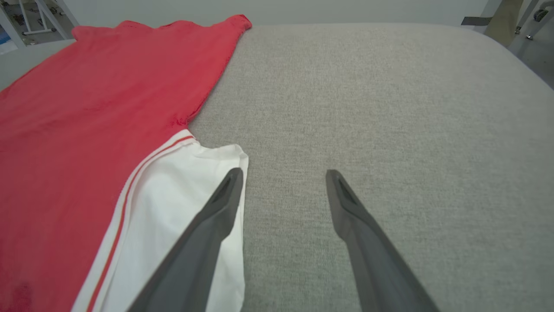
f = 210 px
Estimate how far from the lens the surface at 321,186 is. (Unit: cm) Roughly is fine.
Approx. 16 cm.
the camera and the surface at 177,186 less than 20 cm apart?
Yes.
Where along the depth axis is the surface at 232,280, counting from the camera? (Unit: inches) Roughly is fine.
Approx. 5 in.
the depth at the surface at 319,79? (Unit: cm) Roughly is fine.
Approx. 24 cm.
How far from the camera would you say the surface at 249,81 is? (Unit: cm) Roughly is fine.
Approx. 24 cm.
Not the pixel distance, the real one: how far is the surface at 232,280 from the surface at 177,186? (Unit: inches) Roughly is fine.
Approx. 3 in.
